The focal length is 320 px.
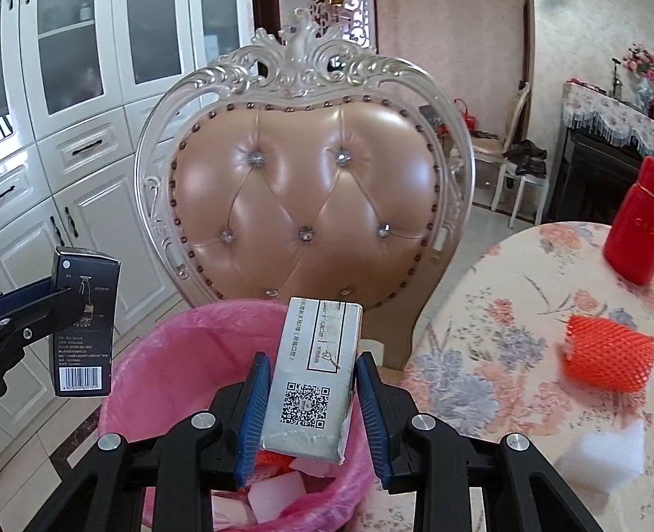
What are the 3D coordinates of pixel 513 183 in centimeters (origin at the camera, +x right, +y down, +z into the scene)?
(147.9, -67.1, 212.6)

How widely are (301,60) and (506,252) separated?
1.446 ft

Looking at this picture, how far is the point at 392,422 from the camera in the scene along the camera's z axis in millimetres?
79

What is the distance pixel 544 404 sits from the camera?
241 millimetres

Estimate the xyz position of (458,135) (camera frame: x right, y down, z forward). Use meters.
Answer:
(0.204, -0.204, 0.429)

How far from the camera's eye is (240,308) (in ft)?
1.022

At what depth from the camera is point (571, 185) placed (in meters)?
1.630

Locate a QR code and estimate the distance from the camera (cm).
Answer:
(305, 406), 11.0 cm

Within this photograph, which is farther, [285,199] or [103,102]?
[103,102]

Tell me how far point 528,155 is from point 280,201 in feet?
7.130

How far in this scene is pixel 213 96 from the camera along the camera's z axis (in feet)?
1.385

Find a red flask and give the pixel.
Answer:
[640, 224]

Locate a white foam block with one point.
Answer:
[602, 454]

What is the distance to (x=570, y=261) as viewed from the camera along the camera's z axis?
1.437 ft

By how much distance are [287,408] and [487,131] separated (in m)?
3.979

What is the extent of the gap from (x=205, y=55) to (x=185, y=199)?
1166 mm

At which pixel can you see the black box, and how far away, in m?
(83, 326), 0.133 m

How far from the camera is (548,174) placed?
195.6 cm

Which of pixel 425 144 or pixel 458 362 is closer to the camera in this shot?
pixel 458 362

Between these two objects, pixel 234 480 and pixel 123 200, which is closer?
pixel 234 480

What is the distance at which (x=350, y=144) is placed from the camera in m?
0.431

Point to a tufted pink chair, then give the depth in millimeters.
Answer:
(306, 193), 443 millimeters

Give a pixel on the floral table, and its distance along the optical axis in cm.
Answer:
(541, 316), 34.0 cm
